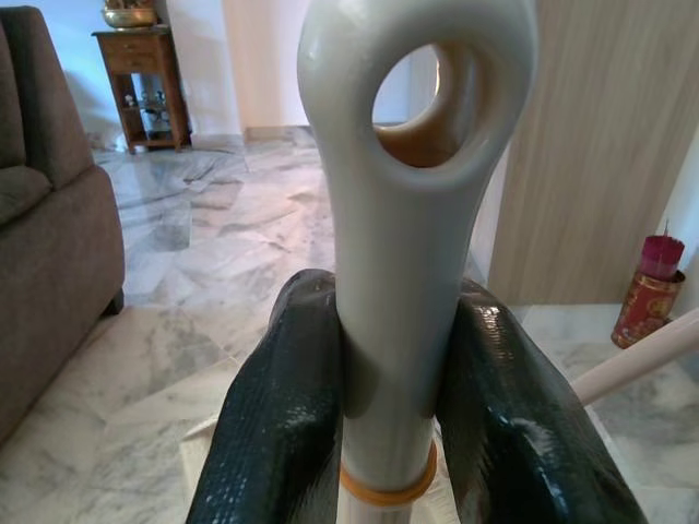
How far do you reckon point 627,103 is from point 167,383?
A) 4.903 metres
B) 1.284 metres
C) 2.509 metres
B)
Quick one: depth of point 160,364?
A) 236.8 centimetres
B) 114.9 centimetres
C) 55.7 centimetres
B)
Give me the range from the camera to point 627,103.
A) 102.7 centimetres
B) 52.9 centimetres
A)
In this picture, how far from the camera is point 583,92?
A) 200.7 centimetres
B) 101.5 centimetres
B)
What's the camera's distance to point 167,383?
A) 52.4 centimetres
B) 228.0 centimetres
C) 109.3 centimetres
C)
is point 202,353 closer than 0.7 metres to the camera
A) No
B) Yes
A)
